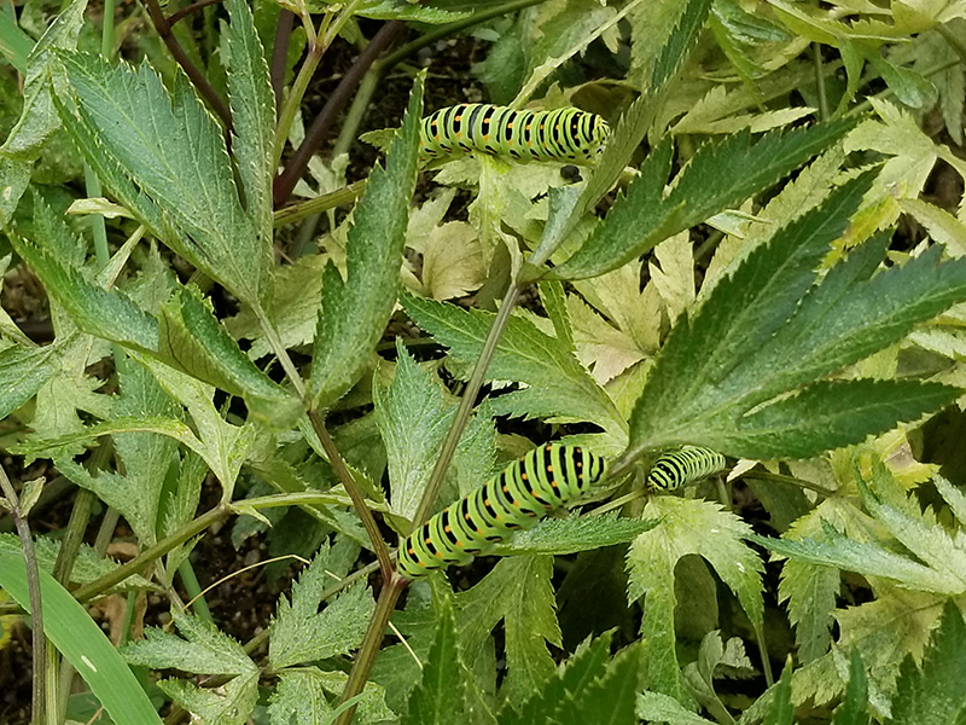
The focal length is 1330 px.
measured depth of the serrated green leaf near (367, 267): 8 inches
Euclidean the serrated green leaf near (367, 267)–the spot at pixel (539, 598): 5 inches
the thin green stem near (465, 405) distance from viewpoint: 9 inches
estimated 3D distance, the spot at pixel (702, 332) to the spot at pixel (199, 140): 3 inches
the caterpillar body segment near (500, 506) range from camera: 9 inches
range offset the spot at pixel (539, 598) behind the spot at pixel (199, 140): 4 inches
camera-to-spot at pixel (830, 390) distance: 8 inches
